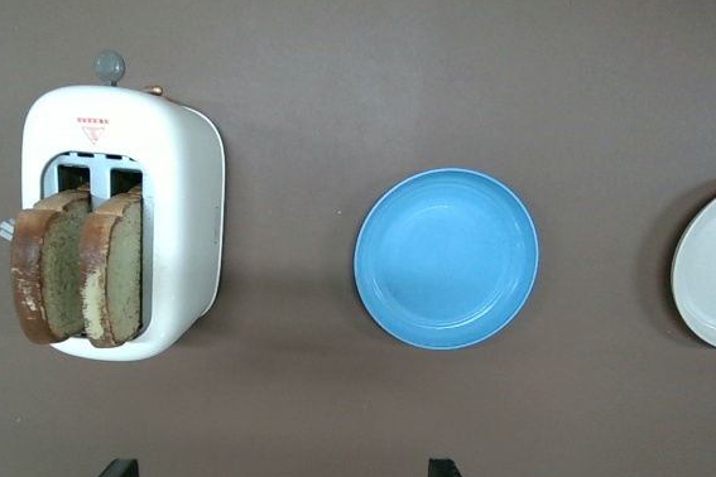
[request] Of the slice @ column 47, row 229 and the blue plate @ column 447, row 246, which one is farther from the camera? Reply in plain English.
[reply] Comparing the blue plate @ column 447, row 246 with the slice @ column 47, row 229, the object at greater depth is the blue plate.
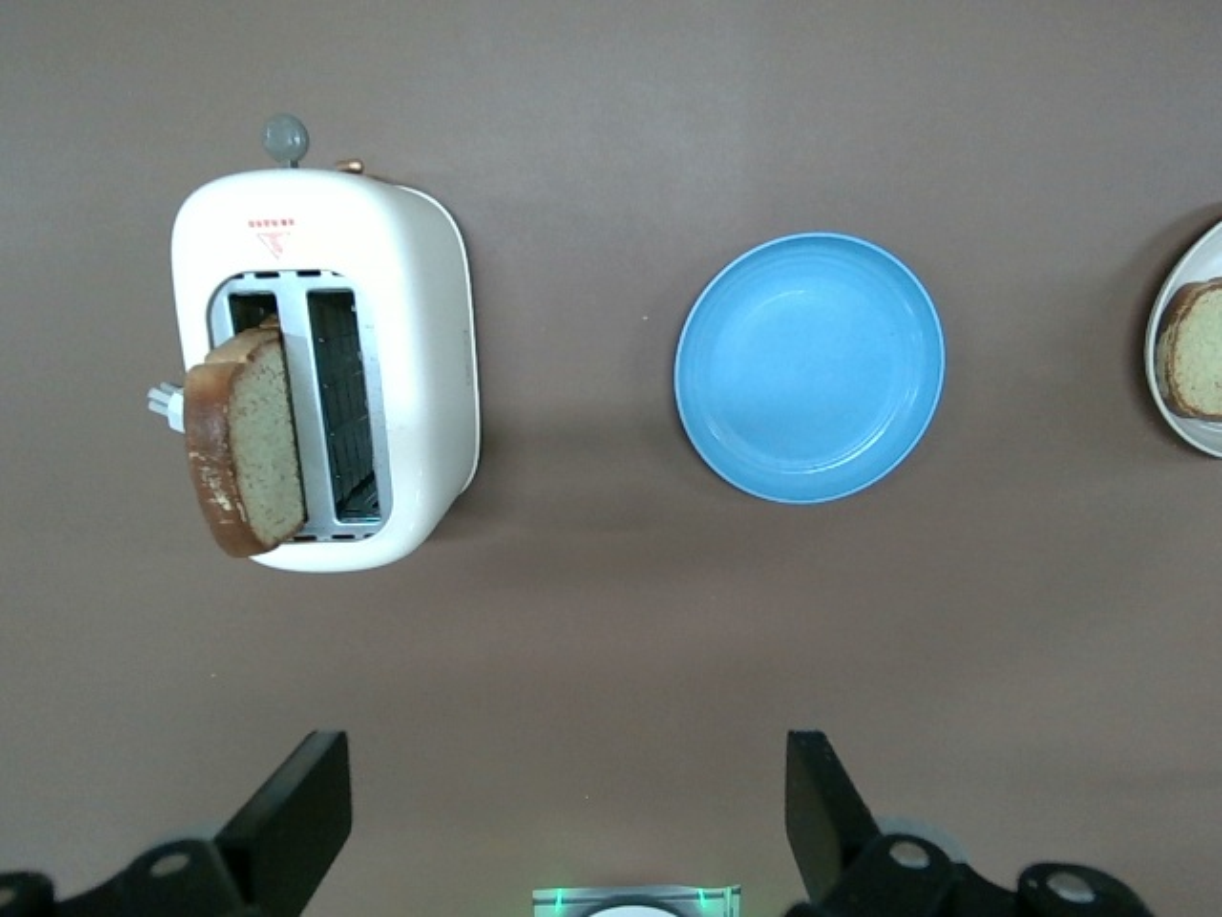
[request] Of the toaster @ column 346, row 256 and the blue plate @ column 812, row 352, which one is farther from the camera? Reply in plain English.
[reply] Comparing the blue plate @ column 812, row 352 with the toaster @ column 346, row 256, the object at greater depth is the blue plate.
